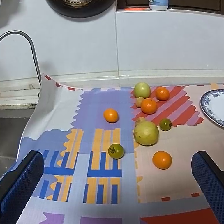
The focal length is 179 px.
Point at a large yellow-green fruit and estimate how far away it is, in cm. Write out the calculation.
Location: (145, 133)
Opposite edges: (133, 129), (158, 136)
Size in the image = sqrt((158 - 133)^2 + (136 - 129)^2) = 26 px
Real size ≈ 5.1 cm
Depth = focal length * real size / size in the image = 179 * 5.1 / 26 = 35.1 cm
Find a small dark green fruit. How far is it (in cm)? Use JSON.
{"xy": [115, 151], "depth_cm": 31.7}
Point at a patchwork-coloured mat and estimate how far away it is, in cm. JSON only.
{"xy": [102, 223], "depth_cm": 21.3}
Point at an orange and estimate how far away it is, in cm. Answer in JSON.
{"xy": [162, 160], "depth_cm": 28.9}
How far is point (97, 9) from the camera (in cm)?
43.8
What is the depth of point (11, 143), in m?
0.532
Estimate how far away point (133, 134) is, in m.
0.385
